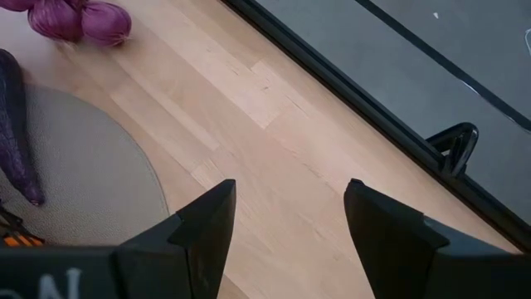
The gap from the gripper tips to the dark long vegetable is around 267 mm.
